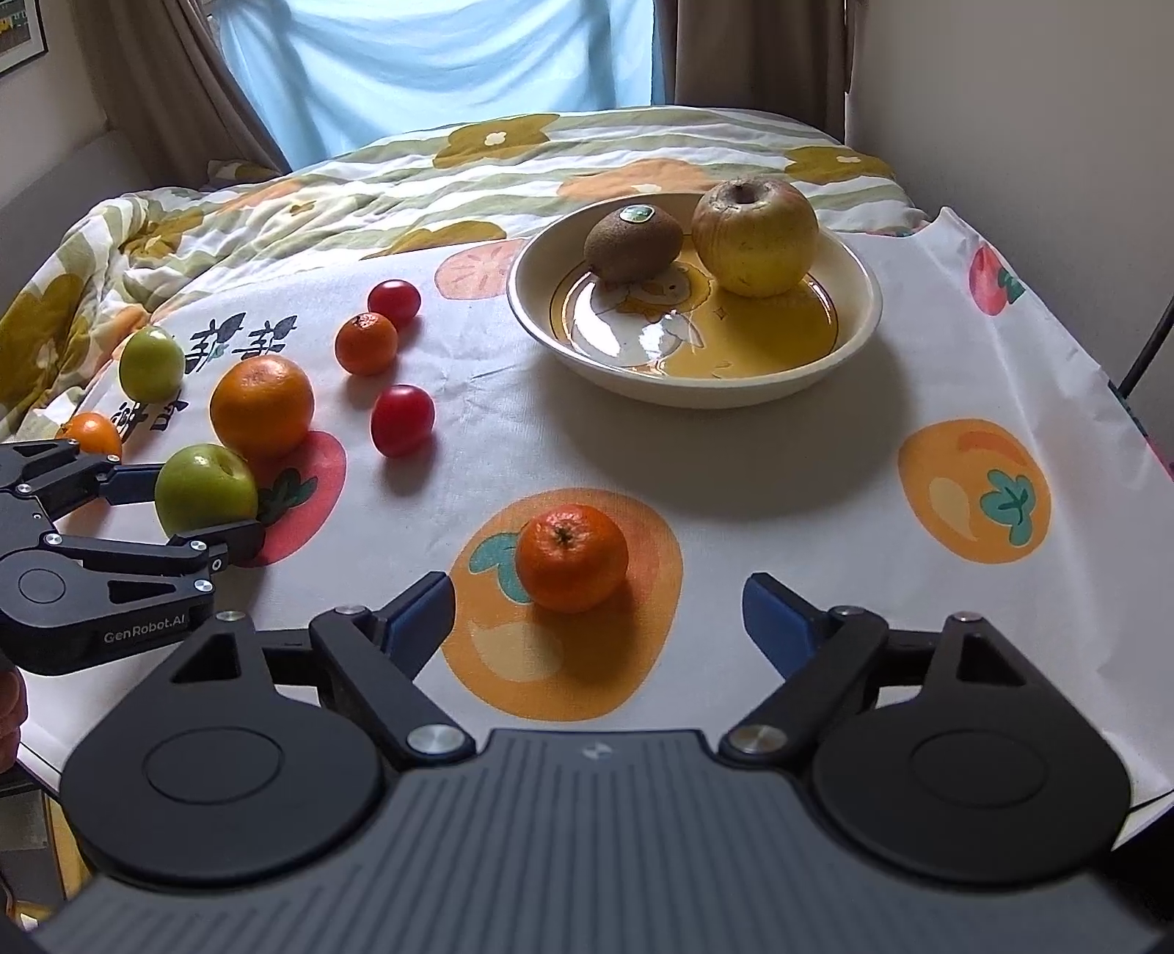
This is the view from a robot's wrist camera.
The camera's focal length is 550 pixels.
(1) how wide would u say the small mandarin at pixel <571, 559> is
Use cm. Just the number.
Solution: 3.9
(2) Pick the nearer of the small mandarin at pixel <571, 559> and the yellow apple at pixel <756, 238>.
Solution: small mandarin
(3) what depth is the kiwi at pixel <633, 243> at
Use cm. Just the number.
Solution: 29.3
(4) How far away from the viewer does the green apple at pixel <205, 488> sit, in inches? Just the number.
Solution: 7.6
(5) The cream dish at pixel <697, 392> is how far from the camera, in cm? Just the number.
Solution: 21.6
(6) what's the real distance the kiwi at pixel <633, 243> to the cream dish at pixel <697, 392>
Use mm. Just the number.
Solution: 123
